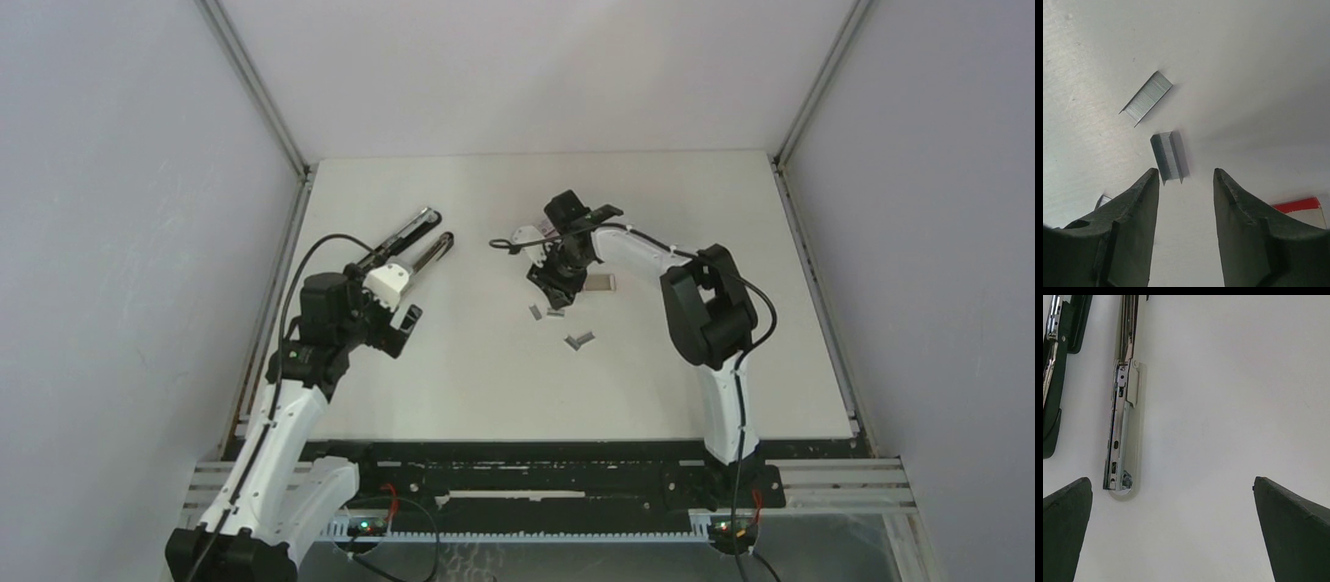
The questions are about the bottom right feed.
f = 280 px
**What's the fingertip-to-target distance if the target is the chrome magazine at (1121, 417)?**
16 centimetres.

